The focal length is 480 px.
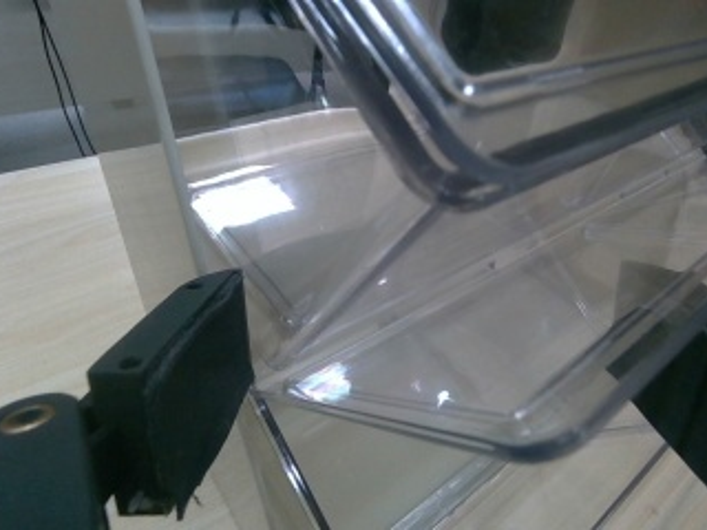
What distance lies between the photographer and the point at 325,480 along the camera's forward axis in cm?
22.4

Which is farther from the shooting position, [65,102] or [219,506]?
[65,102]

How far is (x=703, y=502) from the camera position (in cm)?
22.5

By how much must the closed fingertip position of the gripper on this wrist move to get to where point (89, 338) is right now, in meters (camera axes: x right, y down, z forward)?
(-0.163, 0.034, 0.163)

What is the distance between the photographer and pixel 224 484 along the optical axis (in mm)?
204

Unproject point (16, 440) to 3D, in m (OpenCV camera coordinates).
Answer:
(-0.040, 0.021, 0.058)

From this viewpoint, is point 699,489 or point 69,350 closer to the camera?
point 699,489

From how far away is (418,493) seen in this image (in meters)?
0.221

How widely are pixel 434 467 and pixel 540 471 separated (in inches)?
2.13

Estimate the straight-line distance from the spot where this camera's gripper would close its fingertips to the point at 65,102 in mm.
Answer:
1636

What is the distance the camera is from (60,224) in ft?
1.144

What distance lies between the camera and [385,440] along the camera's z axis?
0.241 metres

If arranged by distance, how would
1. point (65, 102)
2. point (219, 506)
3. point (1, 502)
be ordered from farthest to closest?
point (65, 102)
point (219, 506)
point (1, 502)

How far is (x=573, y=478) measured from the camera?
0.761ft

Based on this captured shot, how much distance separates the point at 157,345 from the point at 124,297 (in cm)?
25.7

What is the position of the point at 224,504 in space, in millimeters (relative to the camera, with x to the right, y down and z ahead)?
(-56, 105, 212)

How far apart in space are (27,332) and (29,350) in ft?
0.044

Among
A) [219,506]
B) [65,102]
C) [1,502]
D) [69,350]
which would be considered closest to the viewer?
[1,502]

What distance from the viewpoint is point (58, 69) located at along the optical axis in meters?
1.378

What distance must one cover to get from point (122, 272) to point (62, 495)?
292 mm

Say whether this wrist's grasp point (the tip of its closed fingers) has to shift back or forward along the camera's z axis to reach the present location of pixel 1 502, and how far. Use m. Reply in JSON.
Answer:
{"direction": "back", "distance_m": 0.063}

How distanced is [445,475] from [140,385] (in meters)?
0.199

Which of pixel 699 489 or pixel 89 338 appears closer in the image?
pixel 699 489

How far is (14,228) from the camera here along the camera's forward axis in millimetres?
342

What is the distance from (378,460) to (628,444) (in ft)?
0.445

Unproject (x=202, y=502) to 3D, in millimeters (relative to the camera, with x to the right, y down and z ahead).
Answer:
(-66, 104, 213)

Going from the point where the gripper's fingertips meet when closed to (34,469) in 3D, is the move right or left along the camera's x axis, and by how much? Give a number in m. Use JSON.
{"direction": "left", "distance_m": 0.051}
